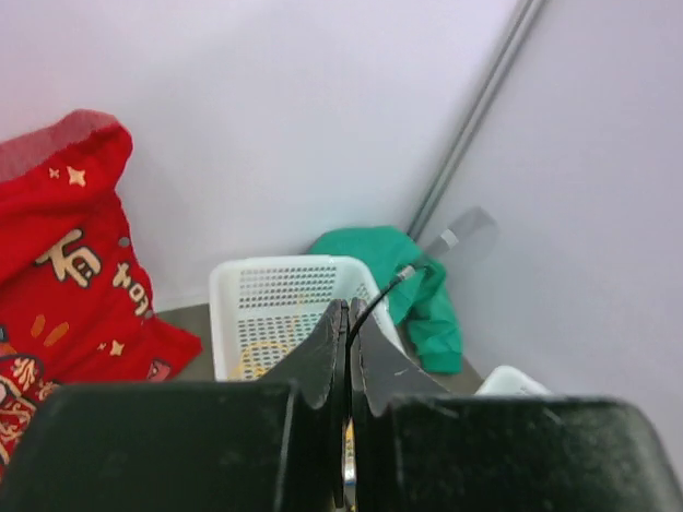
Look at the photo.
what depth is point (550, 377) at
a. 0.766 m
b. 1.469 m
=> a
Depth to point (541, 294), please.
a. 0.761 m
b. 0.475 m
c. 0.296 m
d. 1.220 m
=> a
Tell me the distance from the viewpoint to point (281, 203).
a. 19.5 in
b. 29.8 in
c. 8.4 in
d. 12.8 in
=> b
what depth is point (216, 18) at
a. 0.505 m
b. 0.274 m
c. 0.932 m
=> a
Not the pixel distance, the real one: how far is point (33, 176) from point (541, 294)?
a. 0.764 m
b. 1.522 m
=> a
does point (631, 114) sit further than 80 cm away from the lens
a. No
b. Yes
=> a
